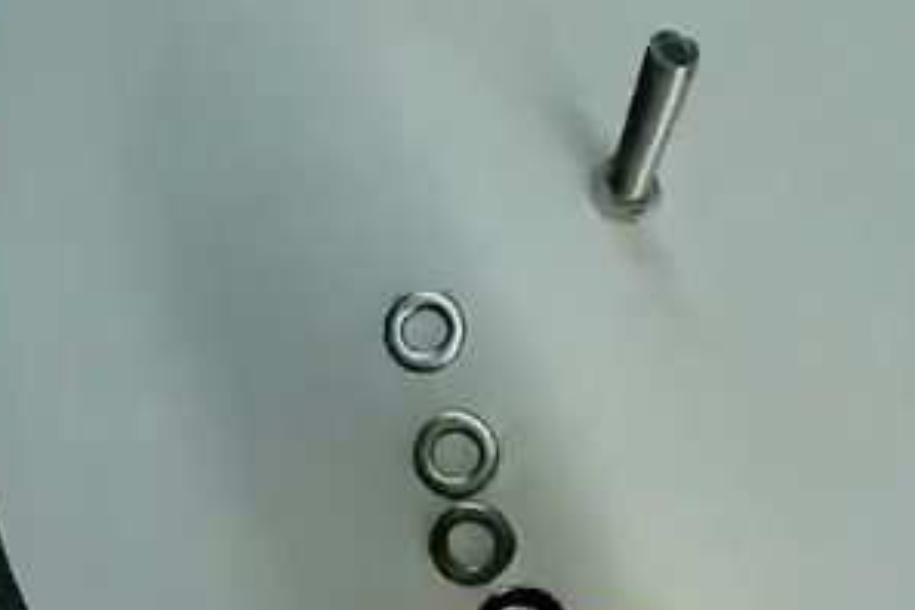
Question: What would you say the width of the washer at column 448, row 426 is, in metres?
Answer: 0.020 metres

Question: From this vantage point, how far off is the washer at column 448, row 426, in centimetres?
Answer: 14.9 centimetres

